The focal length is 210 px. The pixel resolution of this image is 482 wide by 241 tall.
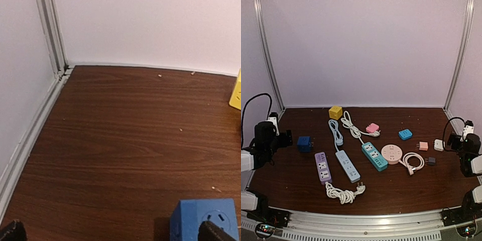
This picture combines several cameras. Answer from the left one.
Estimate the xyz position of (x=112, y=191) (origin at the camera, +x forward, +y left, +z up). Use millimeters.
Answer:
(260, 10, -93)

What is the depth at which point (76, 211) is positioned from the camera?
0.787ft

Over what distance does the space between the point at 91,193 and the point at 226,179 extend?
19.1 cm

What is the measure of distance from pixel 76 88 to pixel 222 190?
329mm

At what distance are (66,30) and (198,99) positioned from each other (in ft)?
1.114

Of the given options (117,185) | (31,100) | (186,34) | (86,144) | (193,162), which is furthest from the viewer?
(186,34)

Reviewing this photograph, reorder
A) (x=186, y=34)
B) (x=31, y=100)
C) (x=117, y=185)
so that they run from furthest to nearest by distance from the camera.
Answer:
1. (x=186, y=34)
2. (x=31, y=100)
3. (x=117, y=185)

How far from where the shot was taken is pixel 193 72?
0.454 meters

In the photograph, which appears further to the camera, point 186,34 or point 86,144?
point 186,34

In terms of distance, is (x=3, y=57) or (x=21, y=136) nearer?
(x=3, y=57)

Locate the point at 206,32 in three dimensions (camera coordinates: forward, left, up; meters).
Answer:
(0.409, -0.193, 0.196)

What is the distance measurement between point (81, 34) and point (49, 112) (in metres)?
0.211

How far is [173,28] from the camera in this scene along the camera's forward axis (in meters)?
0.419

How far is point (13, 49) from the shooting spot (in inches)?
12.63

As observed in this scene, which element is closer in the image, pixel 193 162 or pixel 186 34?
pixel 193 162

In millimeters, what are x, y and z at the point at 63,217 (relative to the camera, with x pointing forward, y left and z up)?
(234, 70, -121)

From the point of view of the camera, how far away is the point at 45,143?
12.61 inches

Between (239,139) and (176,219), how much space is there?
0.199 meters

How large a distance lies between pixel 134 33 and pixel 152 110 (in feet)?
0.636

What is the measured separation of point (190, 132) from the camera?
0.326 m

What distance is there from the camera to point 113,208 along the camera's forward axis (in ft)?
0.795

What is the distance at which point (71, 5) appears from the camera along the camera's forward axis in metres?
0.411

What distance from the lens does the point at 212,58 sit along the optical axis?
44.8 centimetres
